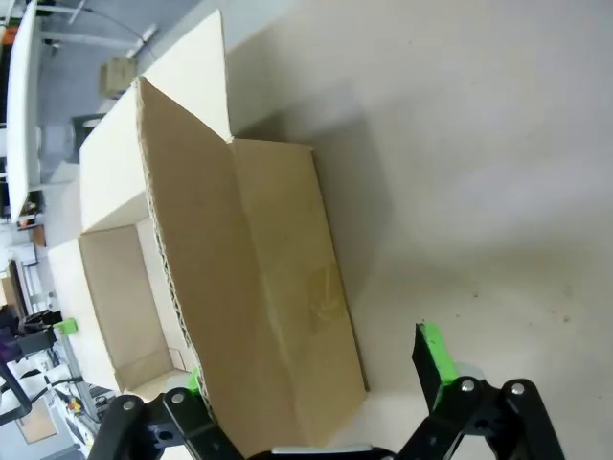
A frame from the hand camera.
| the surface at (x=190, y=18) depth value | 155 centimetres |
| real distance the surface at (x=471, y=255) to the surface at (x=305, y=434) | 19 centimetres |
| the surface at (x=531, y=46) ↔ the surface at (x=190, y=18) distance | 192 centimetres |
